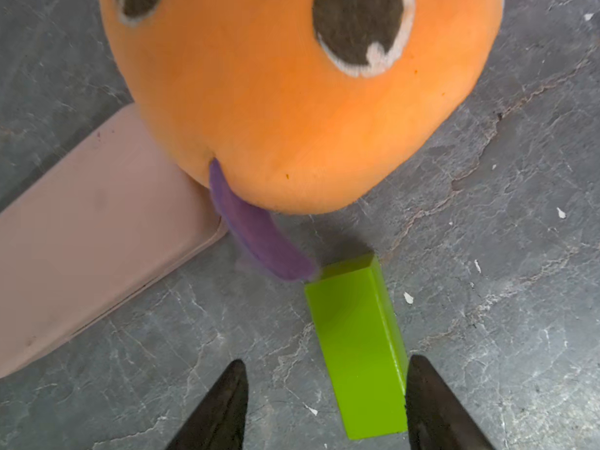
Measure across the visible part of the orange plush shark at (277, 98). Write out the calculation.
Actual size ≈ 9.1 cm
Opposite edges: (133, 98), (465, 98)
Apparent size = 465 - 133 = 332 px
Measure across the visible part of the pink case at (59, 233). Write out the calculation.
Actual size ≈ 7.0 cm
Opposite edges: (28, 187), (111, 310)
Apparent size = √((111 - 28)² + (310 - 187)²) = 148 px
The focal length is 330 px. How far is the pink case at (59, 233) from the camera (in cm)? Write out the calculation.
Depth = focal length · actual size / apparent size = 330 · 7.0 / 148 = 15.6 cm
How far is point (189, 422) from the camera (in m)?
0.071
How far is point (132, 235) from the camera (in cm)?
14.7
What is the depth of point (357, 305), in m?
0.126
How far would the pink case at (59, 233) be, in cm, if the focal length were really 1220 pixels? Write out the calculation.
Depth = focal length · actual size / apparent size = 1220 · 7.0 / 148 = 57.7 cm
